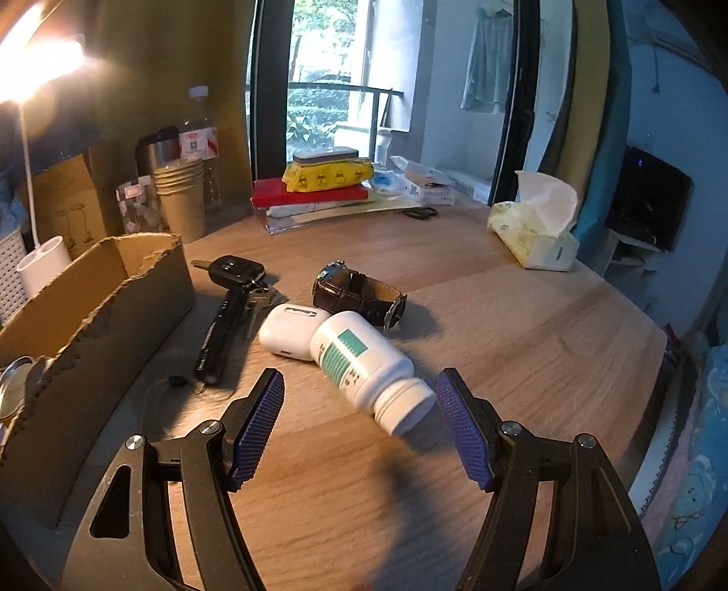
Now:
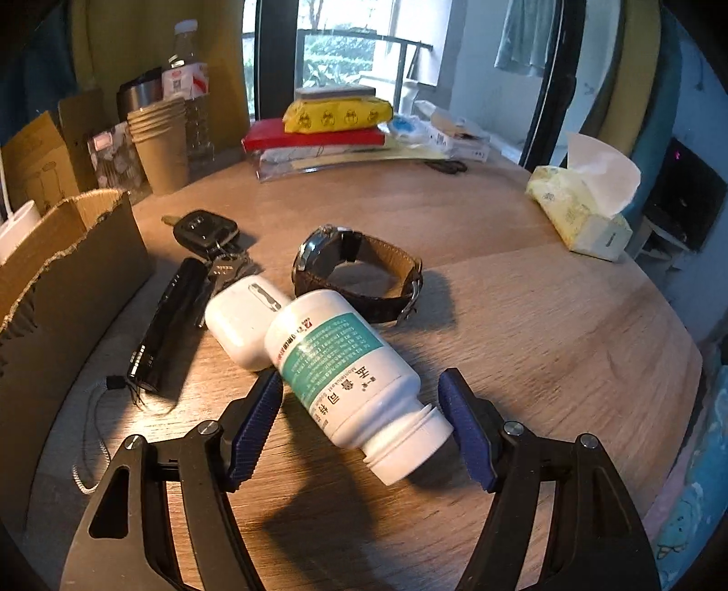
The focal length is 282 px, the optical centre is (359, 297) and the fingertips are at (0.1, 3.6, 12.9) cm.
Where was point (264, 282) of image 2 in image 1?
[296, 303]
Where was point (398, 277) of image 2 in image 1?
[388, 302]
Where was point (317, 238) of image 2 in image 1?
[331, 269]
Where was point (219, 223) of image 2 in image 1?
[249, 265]
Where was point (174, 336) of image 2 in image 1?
[228, 344]
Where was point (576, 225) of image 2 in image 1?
[527, 247]
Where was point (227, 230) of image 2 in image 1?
[257, 270]
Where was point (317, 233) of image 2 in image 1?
[329, 266]
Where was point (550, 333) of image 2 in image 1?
[508, 326]
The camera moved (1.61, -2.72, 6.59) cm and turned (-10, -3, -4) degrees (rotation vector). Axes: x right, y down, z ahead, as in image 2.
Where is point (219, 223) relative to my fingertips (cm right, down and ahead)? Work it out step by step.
Match in image 1: (249, 265)
Lens distortion: too large to triangulate
Depth ≈ 18.8 cm
Right of the camera ≈ -10.5 cm
Down from the camera ≈ -5.5 cm
From the fingertips = (right, down, depth) − fingertips = (-10.5, -5.5, 18.8) − (0.1, 3.6, 12.9) = (-10.6, -9.1, 5.9) cm
Between the fingers? no
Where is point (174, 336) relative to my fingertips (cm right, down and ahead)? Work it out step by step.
Match in image 1: (228, 344)
Lens distortion: too large to triangulate
Depth ≈ 13.0 cm
Right of the camera ≈ -10.2 cm
Down from the camera ≈ 2.2 cm
From the fingertips = (right, down, depth) − fingertips = (-10.2, 2.2, 13.0) − (0.1, 3.6, 12.9) = (-10.3, -1.4, 0.1) cm
Between the fingers? no
